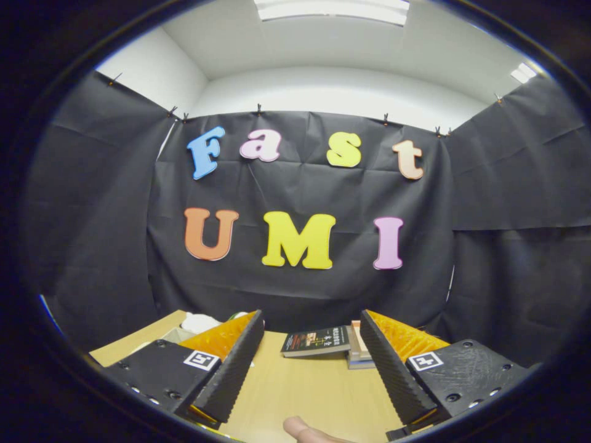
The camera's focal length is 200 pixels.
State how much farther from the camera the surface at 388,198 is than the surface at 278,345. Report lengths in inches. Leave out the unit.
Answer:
12.1
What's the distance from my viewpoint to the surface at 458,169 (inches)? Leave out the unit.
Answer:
35.1
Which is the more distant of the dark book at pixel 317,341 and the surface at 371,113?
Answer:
surface at 371,113
